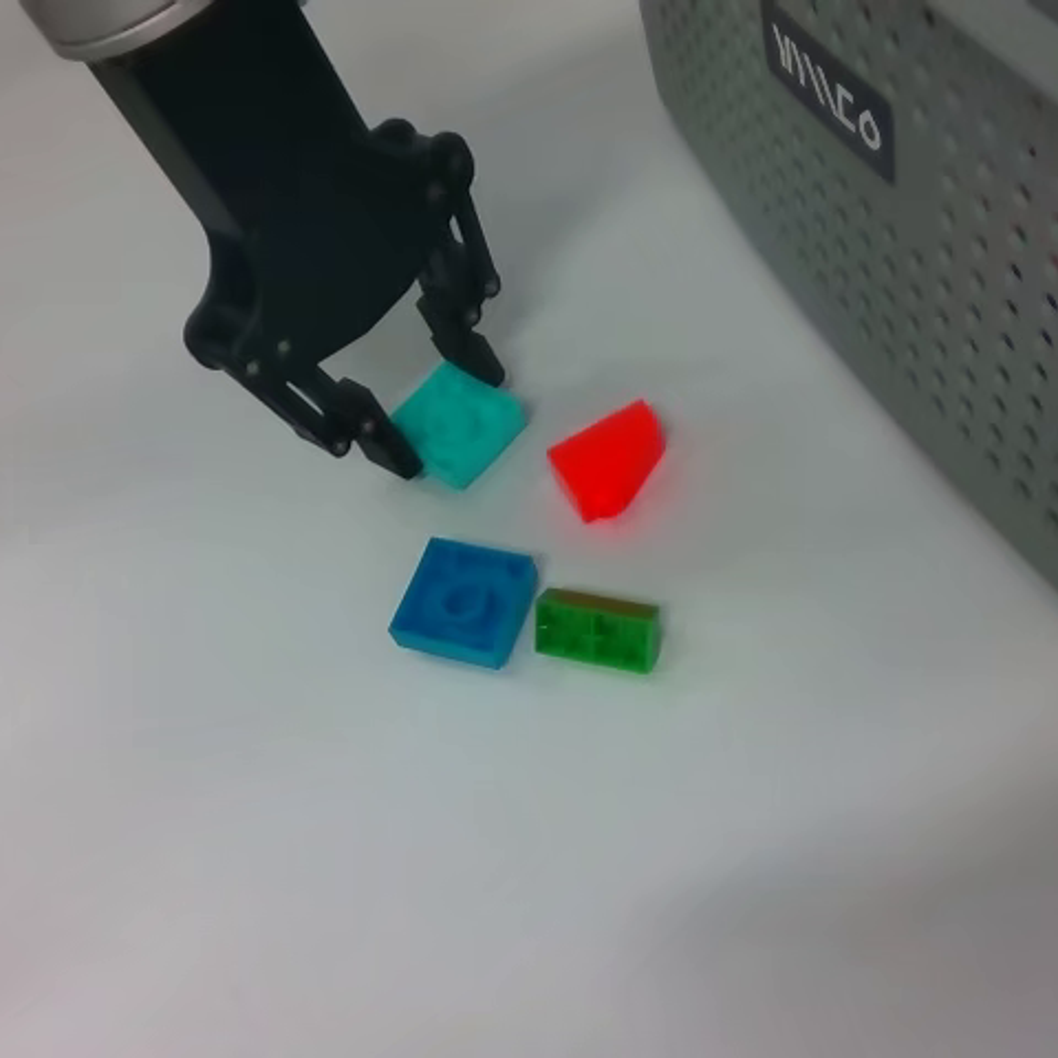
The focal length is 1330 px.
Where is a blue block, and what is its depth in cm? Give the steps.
Pixel: (463, 607)
Edge pixels: (409, 587), (525, 616)
Apparent size = √((525 − 409)² + (616 − 587)²) = 120 px
Physical size ≈ 3.3 cm
Depth = focal length × physical size / apparent size = 1330 × 3.3 / 120 = 36.6 cm
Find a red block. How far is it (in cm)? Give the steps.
Pixel: (600, 463)
Edge pixels: (565, 491), (661, 438)
Apparent size = √((661 − 565)² + (491 − 438)²) = 110 px
Physical size ≈ 3.2 cm
Depth = focal length × physical size / apparent size = 1330 × 3.2 / 110 = 38.7 cm
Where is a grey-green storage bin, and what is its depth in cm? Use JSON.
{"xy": [953, 170], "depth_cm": 26.8}
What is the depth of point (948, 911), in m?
0.296
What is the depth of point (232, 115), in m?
0.291
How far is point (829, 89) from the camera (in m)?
0.300
